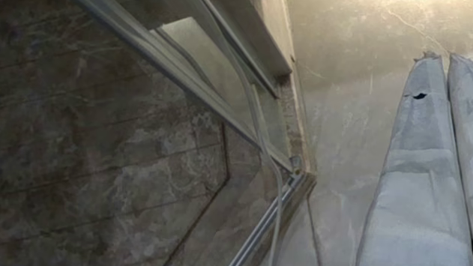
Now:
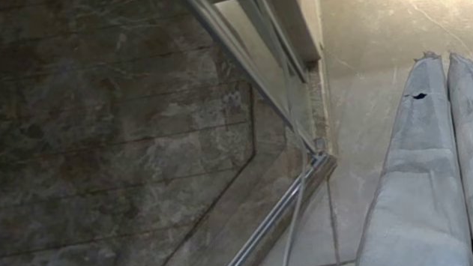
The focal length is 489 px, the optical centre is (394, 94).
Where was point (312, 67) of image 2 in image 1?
[284, 82]
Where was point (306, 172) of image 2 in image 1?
[283, 193]
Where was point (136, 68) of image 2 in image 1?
[99, 94]
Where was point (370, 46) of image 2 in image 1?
[345, 54]
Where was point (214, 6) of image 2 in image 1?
[158, 29]
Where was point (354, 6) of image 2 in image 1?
[325, 14]
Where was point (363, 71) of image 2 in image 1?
[338, 82]
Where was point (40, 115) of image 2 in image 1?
out of view
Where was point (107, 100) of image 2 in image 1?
[69, 130]
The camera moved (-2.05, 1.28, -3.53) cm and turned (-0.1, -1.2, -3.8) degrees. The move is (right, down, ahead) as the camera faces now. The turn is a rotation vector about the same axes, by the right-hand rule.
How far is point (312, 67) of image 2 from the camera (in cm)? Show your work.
Match in image 1: (284, 82)
Lens distortion: small
Corrected for the turn = (284, 82) rotated by (0.1, 1.2, 3.8) degrees = (296, 74)
Disparity in x = 296 - 312 = -16 px
Pixels from centre = 296 - 394 = -98 px
Depth = (focal length · move right - pixels from centre · move ahead) / disparity = (489 · (-2.05) - (-98) · (-3.53)) / (-16) = (-1002.45 - 345.94) / (-16) = -1348.39 / (-16) = 84.3 cm
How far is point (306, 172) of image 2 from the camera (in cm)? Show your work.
Match in image 1: (283, 193)
Lens distortion: small
Corrected for the turn = (283, 193) rotated by (0.1, 1.2, 3.8) degrees = (288, 184)
Disparity in x = 288 - 306 = -18 px
Pixels from centre = 288 - 394 = -106 px
Depth = (focal length · move right - pixels from centre · move ahead) / disparity = (489 · (-2.05) - (-106) · (-3.53)) / (-18) = (-1002.45 - 374.18) / (-18) = -1376.63 / (-18) = 76.5 cm
